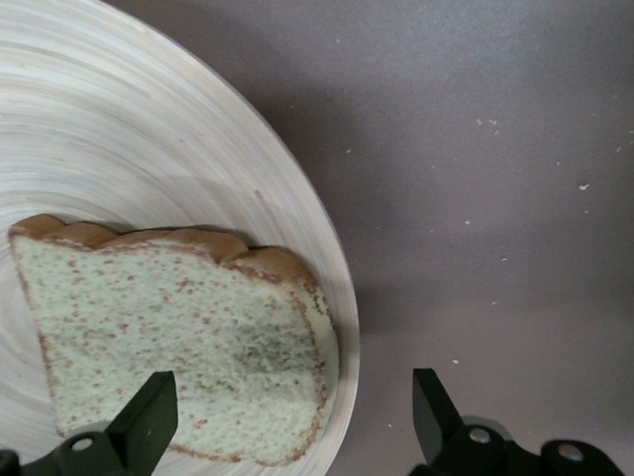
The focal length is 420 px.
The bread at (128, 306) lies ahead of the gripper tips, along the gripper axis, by 2.3 centimeters.
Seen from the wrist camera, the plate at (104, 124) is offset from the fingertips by 7.6 centimeters left.
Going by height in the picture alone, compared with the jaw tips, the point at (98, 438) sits lower.
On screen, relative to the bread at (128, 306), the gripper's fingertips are lower.
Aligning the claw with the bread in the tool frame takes 7.4 centimeters left and 2.2 centimeters up.
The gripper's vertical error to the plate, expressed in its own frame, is 10.0 centimeters up.
